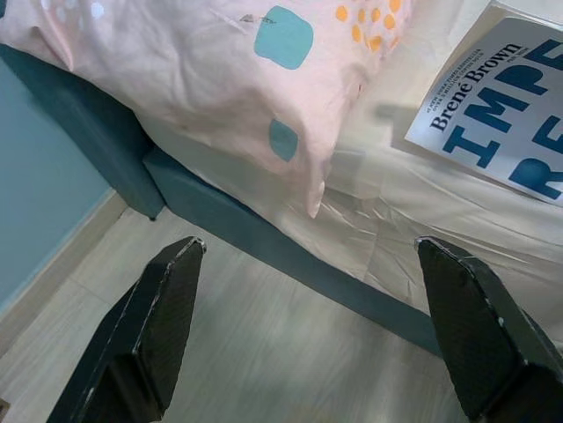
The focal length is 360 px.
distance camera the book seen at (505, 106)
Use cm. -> ~30.5cm
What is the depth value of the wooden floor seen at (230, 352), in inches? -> ~25.6in
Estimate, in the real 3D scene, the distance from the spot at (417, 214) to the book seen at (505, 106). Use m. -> ~0.120m
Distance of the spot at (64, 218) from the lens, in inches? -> ~26.0in
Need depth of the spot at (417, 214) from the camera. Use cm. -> ~35.6cm
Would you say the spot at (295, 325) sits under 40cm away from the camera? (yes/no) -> no
